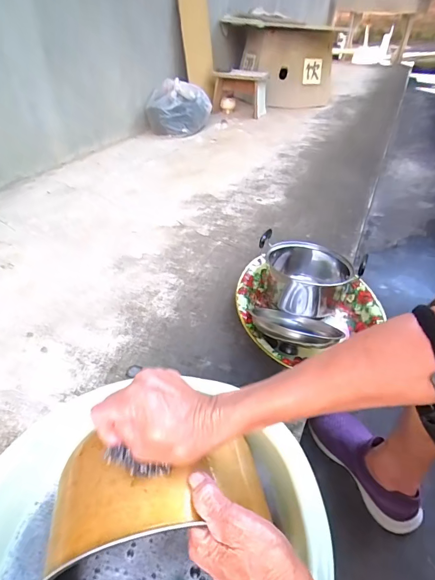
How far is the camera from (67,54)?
129.8 centimetres

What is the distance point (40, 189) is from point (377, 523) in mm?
1342

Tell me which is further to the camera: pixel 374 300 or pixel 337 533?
pixel 374 300

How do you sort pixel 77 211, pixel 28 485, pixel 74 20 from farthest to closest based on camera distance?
1. pixel 74 20
2. pixel 77 211
3. pixel 28 485

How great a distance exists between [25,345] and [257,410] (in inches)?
23.17

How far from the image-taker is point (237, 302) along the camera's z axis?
0.744 meters

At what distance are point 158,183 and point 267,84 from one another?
1163 millimetres

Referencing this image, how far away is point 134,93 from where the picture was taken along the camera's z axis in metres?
1.618

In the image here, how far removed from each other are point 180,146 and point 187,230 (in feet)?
2.557

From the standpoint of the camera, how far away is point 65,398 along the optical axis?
0.617 metres

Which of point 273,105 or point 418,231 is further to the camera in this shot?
point 273,105

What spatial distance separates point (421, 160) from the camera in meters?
2.152

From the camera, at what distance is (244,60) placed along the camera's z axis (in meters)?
2.215

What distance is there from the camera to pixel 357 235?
43.81 inches

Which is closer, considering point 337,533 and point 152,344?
point 337,533

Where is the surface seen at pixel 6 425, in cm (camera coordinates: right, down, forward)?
(-34.6, 22.3, 57.3)

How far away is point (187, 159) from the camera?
1548 mm

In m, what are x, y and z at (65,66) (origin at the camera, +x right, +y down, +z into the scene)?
(-0.578, -0.849, 1.322)

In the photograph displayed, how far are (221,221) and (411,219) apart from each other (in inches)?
36.13

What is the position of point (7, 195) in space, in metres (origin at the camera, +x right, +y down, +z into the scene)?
(-0.715, -0.322, 1.186)

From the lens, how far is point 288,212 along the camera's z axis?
118.4cm

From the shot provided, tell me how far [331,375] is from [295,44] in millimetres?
2319

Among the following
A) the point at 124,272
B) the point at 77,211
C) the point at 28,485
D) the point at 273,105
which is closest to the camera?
the point at 28,485
